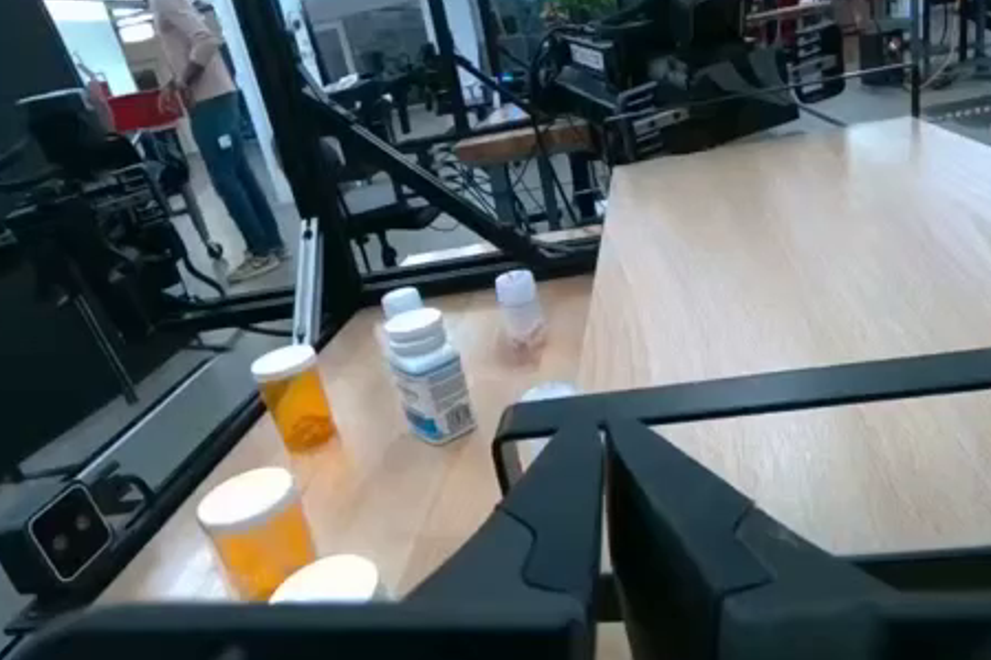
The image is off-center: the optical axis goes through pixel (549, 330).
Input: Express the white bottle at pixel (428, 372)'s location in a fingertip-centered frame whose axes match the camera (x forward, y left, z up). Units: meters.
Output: (0.357, 0.088, -0.011)
